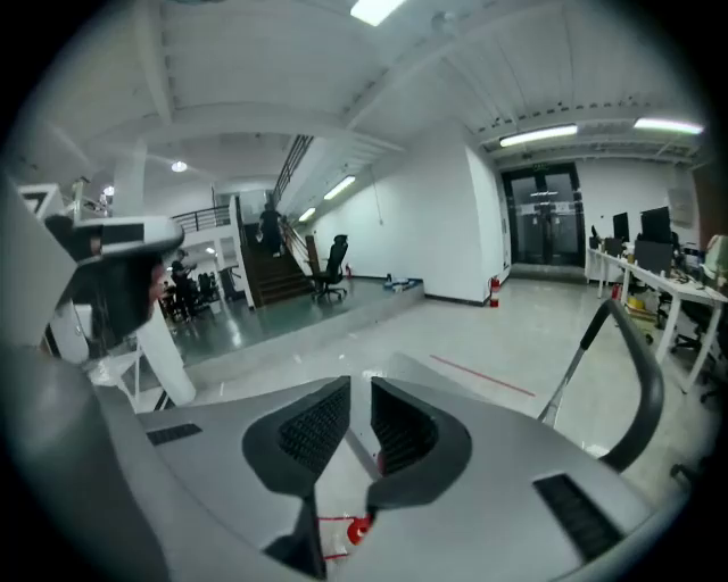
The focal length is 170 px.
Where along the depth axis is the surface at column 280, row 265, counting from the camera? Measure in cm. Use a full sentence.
The surface at column 280, row 265 has a depth from the camera of 392.0 cm.

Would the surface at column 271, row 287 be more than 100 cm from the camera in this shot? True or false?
true

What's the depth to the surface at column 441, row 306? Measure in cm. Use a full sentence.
In this image, the depth of the surface at column 441, row 306 is roughly 251.4 cm.

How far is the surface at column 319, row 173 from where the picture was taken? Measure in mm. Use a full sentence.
The surface at column 319, row 173 is at a depth of 2675 mm.

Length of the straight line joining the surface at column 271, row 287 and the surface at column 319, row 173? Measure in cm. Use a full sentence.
Going straight from the surface at column 271, row 287 to the surface at column 319, row 173 covers 246.9 cm.

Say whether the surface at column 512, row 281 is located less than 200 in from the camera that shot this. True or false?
true

